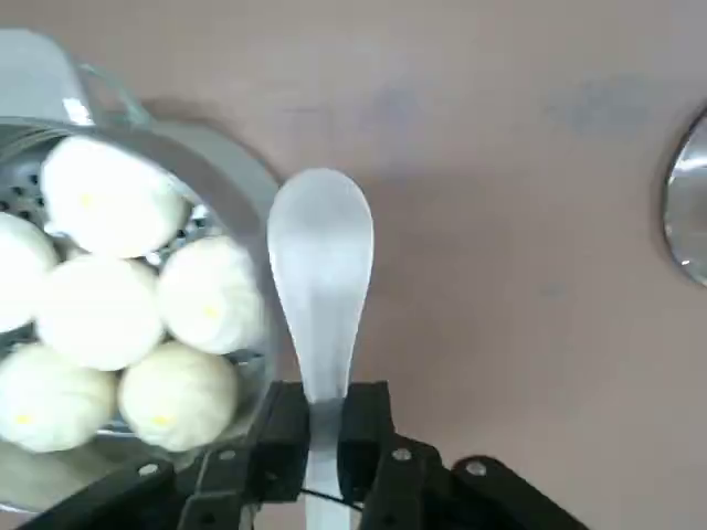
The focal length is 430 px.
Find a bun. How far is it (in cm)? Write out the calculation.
Pixel: (211, 296)
Edges: (194, 241), (225, 353)
Size in pixels = √((225 − 194)² + (353 − 241)²) = 116 px
Physical size ≈ 7.4 cm
Distance from the camera = focal length × physical size ÷ size in pixels = 430 × 7.4 ÷ 116 = 27.4 cm
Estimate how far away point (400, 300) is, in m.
0.461
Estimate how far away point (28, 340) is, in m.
0.311
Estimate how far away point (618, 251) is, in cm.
45.9
